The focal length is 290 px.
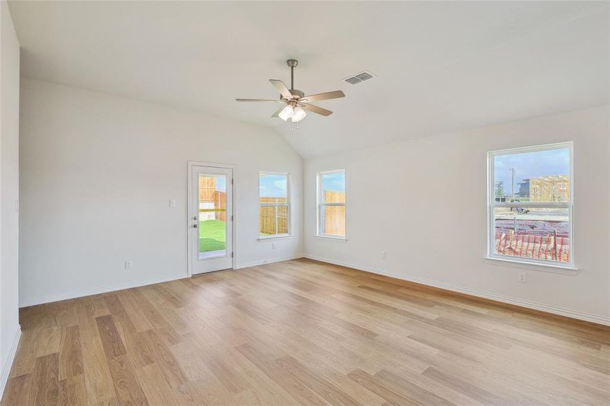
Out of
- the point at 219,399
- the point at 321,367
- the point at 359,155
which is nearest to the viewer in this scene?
the point at 219,399

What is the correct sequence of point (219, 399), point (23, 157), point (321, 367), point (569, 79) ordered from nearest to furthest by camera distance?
point (219, 399)
point (321, 367)
point (569, 79)
point (23, 157)

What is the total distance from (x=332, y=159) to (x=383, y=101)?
2168 millimetres

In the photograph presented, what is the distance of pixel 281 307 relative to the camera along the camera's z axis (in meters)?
3.73

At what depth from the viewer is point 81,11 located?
246 cm

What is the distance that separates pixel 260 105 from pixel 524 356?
4592mm

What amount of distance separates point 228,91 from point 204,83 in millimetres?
367

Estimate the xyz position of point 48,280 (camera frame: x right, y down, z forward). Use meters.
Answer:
(-3.49, 1.05, 3.92)

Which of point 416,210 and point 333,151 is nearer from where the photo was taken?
point 416,210

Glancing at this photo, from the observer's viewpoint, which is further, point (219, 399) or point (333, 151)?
point (333, 151)

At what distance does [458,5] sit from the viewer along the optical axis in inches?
89.8

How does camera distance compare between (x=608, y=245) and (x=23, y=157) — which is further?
(x=23, y=157)

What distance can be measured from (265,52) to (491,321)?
3909 millimetres

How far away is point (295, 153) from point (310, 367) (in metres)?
5.08

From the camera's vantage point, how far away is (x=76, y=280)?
4.11 meters

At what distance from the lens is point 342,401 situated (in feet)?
6.53

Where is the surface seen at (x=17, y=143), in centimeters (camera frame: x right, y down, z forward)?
(-283, -59, 284)

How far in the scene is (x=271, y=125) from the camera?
6113 mm

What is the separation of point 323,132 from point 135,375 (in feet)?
15.3

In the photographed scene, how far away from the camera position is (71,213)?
4.08 meters

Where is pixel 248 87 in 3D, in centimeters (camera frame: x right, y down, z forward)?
(-78, -158, 395)

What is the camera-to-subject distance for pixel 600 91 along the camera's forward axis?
306cm

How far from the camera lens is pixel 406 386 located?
2.15 meters
